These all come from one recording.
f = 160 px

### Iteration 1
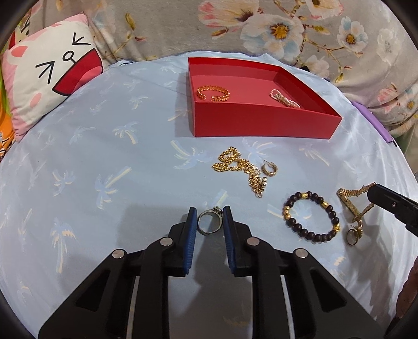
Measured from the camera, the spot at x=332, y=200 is 146 mm away.
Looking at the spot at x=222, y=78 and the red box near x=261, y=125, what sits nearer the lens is the red box near x=261, y=125.
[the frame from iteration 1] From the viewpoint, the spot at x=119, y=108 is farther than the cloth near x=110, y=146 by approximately 59 mm.

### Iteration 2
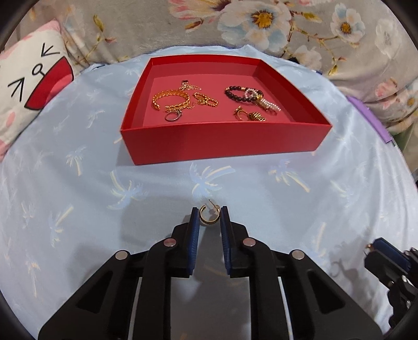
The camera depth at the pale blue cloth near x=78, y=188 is 132 mm.
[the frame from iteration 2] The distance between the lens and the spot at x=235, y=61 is 285 mm.
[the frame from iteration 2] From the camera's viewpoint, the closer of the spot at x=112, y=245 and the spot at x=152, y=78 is the spot at x=112, y=245.
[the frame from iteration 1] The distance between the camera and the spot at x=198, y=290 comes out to 91 mm.
